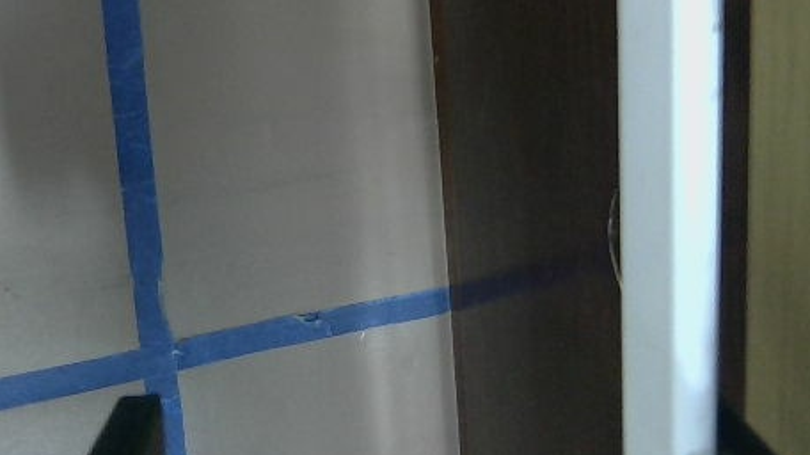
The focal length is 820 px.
Left/right offset of the whitish handle @ column 675, row 164 with respect to the end effector (cm)? right by 3.8
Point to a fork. not in this picture
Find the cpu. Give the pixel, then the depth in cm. not in frame
